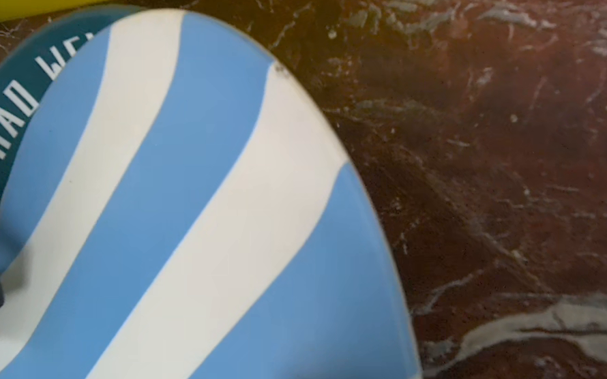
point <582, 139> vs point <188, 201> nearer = point <582, 139>
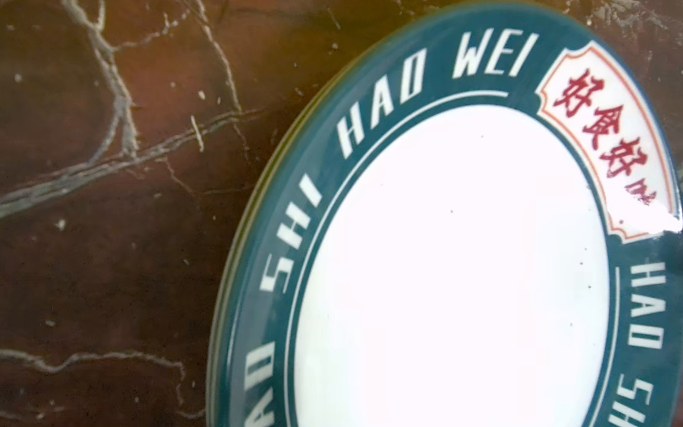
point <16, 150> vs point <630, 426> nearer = point <16, 150>
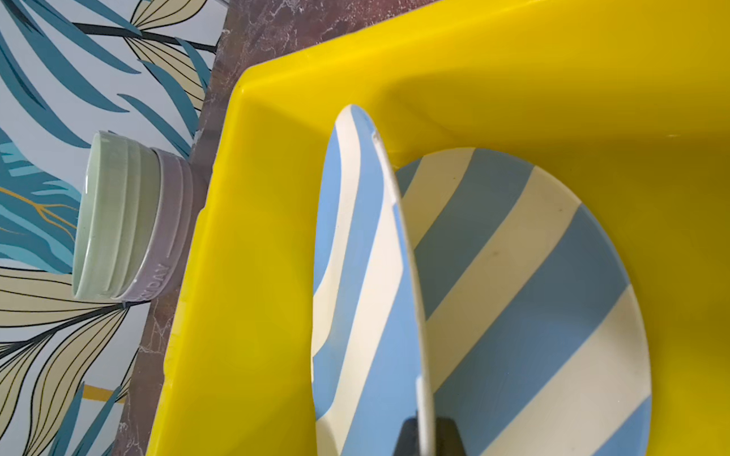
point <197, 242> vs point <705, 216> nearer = point <705, 216>
